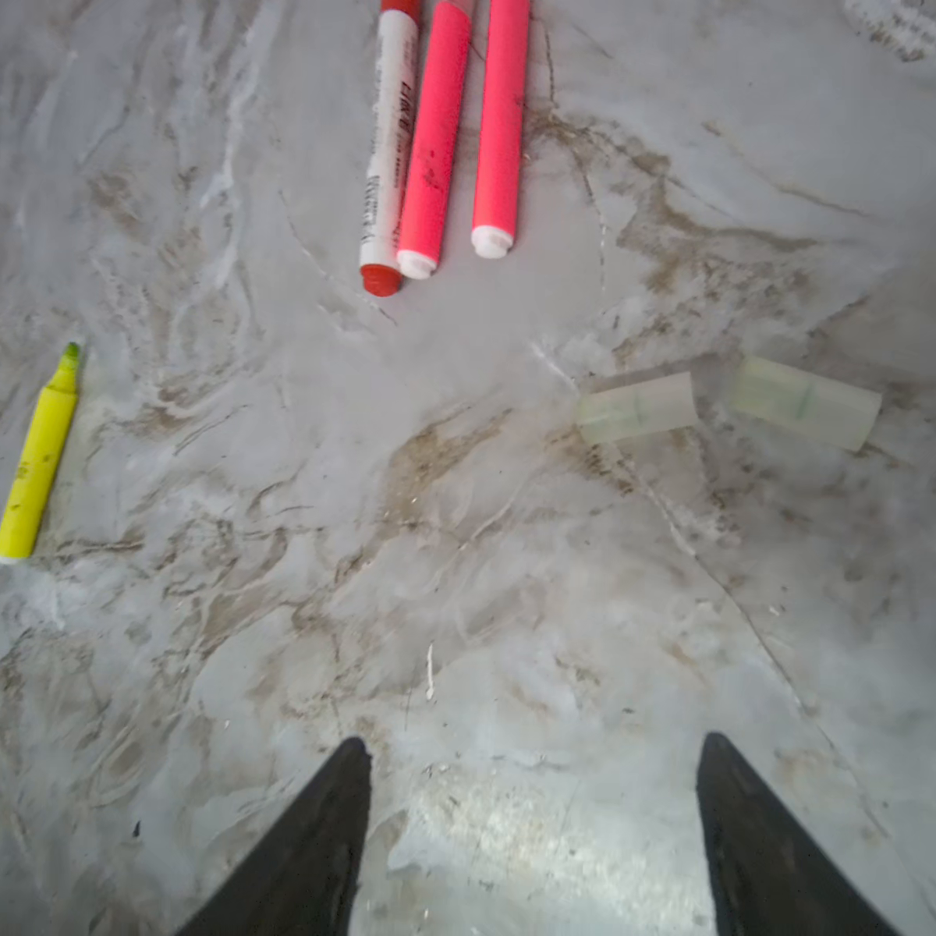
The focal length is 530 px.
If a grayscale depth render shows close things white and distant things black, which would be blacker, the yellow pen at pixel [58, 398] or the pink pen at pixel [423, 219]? the yellow pen
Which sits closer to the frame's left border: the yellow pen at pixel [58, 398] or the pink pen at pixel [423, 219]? the yellow pen
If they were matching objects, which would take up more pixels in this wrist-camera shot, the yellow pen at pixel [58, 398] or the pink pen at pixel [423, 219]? the pink pen
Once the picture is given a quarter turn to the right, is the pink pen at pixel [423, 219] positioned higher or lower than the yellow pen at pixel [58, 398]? lower
